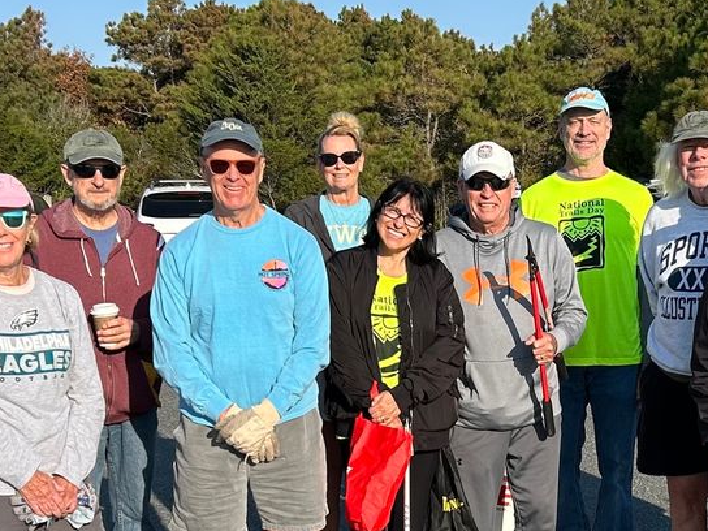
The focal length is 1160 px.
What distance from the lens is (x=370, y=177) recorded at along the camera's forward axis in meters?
35.2

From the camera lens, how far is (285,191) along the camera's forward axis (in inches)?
1358

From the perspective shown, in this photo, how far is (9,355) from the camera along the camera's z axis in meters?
3.77

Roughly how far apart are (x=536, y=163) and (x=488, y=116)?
2.09 m

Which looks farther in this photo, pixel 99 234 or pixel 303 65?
pixel 303 65

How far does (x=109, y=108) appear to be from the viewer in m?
51.5

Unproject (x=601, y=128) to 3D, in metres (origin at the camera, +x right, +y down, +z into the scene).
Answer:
(1.13, -0.62, 5.20)

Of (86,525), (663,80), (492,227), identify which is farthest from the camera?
(663,80)

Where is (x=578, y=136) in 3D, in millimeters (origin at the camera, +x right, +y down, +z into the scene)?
(1009, -582, 5153)

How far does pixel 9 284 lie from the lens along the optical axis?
3.83m

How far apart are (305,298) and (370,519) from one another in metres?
0.85

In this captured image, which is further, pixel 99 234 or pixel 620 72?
pixel 620 72

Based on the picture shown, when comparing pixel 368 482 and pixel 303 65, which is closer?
pixel 368 482

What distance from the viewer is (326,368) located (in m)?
4.51

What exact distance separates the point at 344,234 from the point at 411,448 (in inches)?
52.5

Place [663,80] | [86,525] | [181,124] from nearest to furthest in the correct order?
[86,525]
[663,80]
[181,124]

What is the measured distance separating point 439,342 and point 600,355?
96cm

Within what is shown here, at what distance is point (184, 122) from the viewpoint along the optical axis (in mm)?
42119

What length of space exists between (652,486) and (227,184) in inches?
158

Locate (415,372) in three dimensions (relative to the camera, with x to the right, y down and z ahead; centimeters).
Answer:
(23, 40, 438)

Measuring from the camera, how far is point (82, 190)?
4615 mm

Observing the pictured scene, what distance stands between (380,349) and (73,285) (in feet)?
3.91

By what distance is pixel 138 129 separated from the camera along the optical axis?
169ft
